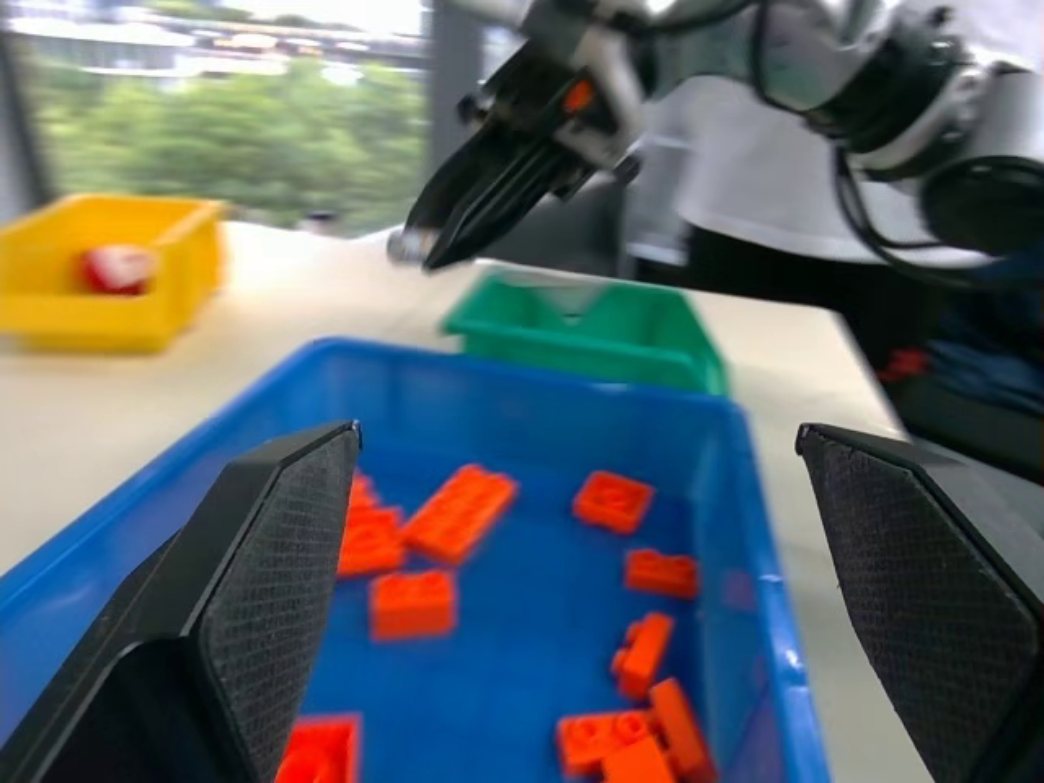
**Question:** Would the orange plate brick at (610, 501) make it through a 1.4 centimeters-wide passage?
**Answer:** No

